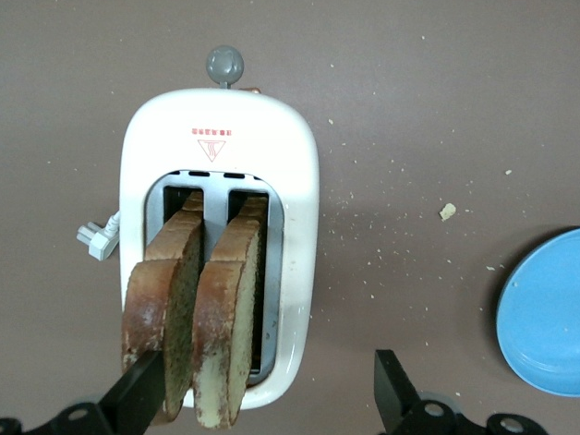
Operator: How far does the surface at (211, 329) lie from the point of view of this shot? Answer in a sentence.
Robot: The surface at (211, 329) sits about 0.161 metres away.
Operator: Estimate the distance between the camera and the surface at (189, 373). Tell me briefly.
Robot: 0.206 metres from the camera.
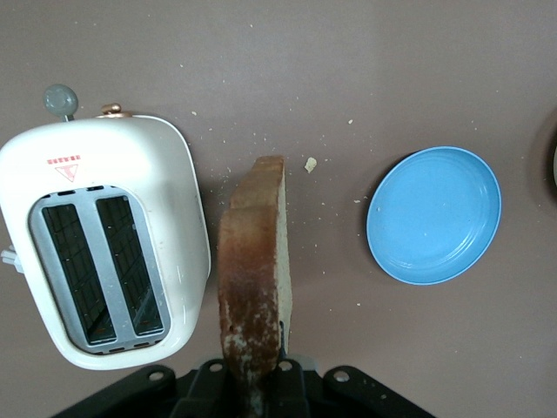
Operator: How far does the surface at (275, 374) lie from the point of view of this shot? Answer in a sentence.
Robot: The surface at (275, 374) sits about 0.113 metres away.
Operator: Estimate the distance between the camera and the surface at (482, 130). Tell me briefly.
Robot: 0.463 metres from the camera.
